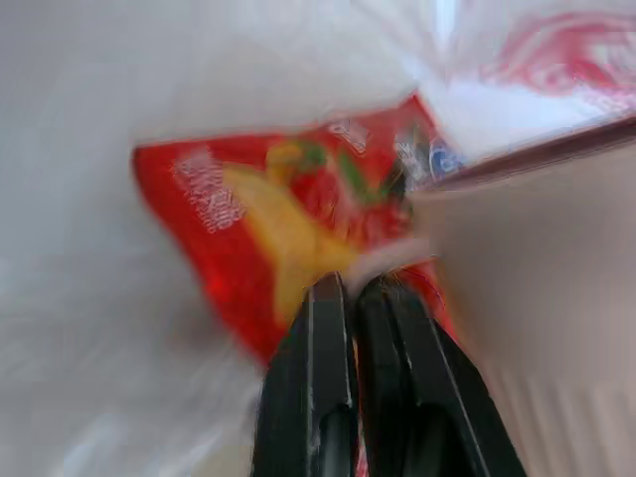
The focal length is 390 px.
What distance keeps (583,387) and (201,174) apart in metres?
0.105

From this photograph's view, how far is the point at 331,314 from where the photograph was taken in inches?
2.87

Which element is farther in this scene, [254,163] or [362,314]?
[254,163]

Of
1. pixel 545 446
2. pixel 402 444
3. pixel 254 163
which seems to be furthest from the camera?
pixel 254 163

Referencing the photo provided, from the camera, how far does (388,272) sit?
88 mm

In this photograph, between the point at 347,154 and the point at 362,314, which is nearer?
the point at 362,314

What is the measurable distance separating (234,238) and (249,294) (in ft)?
0.054

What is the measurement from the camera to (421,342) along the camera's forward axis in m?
0.066

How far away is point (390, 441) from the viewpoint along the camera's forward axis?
0.204 feet

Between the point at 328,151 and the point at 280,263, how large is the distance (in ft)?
0.173

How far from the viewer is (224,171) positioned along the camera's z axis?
0.114m

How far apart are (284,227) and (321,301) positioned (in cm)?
4.3

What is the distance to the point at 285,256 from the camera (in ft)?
0.359

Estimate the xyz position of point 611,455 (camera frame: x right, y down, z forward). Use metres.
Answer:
(0.063, 0.046, 0.081)

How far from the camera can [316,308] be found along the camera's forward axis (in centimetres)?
7.4

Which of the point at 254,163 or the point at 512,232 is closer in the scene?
the point at 512,232

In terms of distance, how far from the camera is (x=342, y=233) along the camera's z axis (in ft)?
0.396

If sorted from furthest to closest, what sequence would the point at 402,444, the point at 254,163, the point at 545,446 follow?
the point at 254,163, the point at 545,446, the point at 402,444

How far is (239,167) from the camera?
11.8 centimetres

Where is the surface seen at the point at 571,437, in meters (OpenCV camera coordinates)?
(0.056, 0.043, 0.083)

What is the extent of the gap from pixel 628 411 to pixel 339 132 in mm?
121

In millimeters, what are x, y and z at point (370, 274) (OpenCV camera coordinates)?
(13, 8, 87)
